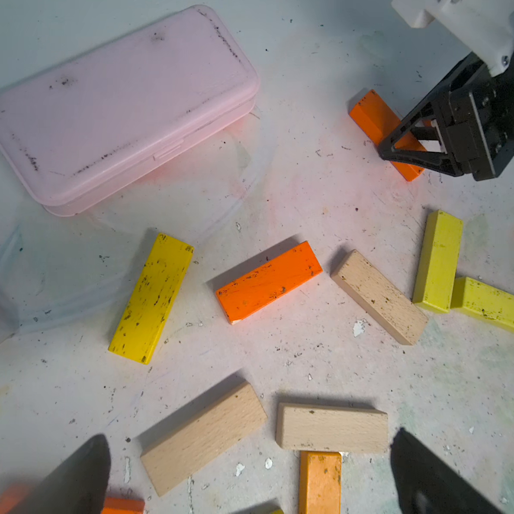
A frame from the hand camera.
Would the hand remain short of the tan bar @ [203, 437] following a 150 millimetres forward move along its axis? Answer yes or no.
No.
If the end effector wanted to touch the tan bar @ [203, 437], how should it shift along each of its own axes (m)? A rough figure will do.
0.03 metres to the left; 0.10 metres down; 0.07 metres forward.
